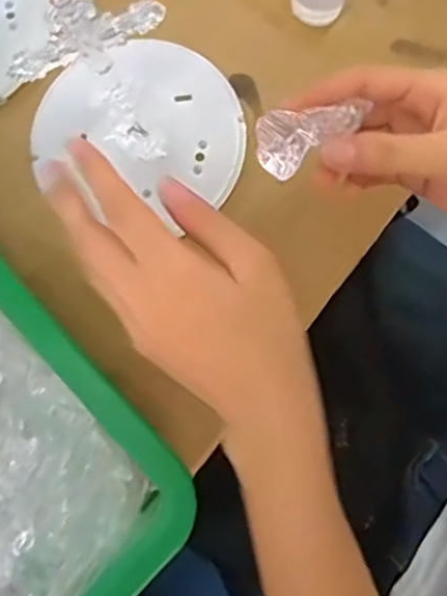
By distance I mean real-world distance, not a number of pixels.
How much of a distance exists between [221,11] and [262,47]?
0.119ft

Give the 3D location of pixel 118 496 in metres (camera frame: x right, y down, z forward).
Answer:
(-0.051, 0.093, 0.356)

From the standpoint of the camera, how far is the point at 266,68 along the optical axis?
1.320 feet

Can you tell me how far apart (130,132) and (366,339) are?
241mm

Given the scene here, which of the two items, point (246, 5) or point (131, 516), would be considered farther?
point (246, 5)

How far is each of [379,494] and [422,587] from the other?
2.19 inches

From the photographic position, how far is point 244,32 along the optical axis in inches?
15.80

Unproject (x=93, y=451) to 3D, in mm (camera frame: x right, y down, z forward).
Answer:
(-63, 70, 351)

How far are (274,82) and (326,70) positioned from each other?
36 mm

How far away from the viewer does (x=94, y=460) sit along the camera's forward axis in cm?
35.2

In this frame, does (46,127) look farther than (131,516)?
Yes

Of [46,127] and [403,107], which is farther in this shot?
[46,127]

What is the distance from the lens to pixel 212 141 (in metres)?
0.398

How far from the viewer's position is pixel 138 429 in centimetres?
31.0

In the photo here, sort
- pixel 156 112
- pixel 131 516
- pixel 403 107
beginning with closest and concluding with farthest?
pixel 403 107 < pixel 131 516 < pixel 156 112

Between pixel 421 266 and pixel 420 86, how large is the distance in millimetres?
250

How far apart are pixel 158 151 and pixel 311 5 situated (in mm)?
135

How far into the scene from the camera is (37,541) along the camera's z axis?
0.342 metres

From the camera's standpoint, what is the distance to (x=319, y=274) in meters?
0.402

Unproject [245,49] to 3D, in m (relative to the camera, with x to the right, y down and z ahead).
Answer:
(0.014, -0.161, 0.401)

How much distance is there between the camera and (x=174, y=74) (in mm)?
398

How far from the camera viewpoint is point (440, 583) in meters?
0.445

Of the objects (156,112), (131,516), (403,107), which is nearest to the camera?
(403,107)
